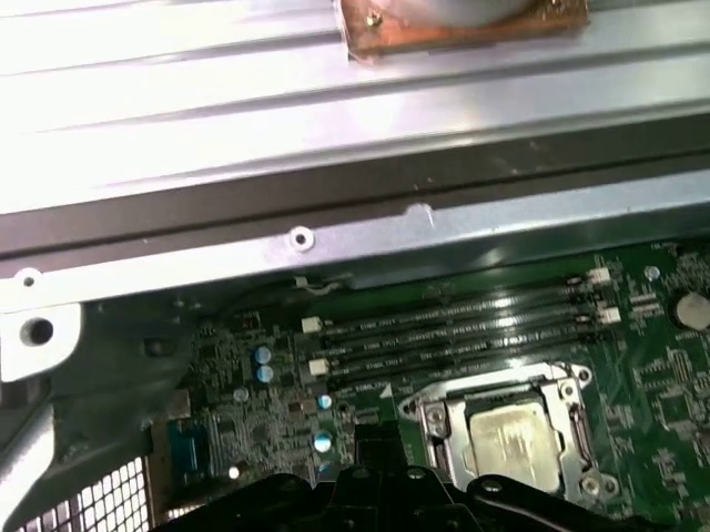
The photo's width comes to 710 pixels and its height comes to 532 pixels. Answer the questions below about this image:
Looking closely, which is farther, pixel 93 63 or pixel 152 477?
pixel 93 63

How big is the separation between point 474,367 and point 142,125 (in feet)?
0.768

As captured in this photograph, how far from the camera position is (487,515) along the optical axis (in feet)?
0.325

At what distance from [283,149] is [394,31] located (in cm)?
10.1

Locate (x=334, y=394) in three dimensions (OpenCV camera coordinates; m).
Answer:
(-0.009, 0.062, 0.222)

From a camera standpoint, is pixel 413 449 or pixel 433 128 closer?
pixel 413 449

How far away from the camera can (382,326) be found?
22.7 cm

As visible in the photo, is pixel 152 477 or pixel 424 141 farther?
pixel 424 141

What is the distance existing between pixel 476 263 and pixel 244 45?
0.638 feet

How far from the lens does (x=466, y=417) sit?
0.217m

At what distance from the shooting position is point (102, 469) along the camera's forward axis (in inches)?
5.87

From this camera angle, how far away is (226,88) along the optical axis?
0.267m

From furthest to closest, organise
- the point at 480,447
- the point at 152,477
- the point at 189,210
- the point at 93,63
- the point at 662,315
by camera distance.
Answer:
the point at 93,63 → the point at 662,315 → the point at 480,447 → the point at 152,477 → the point at 189,210

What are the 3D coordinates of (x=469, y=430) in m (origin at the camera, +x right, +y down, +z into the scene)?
(0.057, 0.079, 0.215)

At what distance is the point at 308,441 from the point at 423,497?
5.02 inches

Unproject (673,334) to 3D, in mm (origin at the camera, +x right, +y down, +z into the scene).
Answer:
(173, 34, 235)

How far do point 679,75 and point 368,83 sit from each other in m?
0.201

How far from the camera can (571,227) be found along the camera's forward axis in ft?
0.294

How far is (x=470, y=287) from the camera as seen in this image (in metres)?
0.232

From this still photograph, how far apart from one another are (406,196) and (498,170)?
0.061 ft

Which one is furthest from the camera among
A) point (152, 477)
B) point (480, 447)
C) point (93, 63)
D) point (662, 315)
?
point (93, 63)

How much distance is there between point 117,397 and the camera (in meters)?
0.126

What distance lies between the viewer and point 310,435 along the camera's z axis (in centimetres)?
21.9
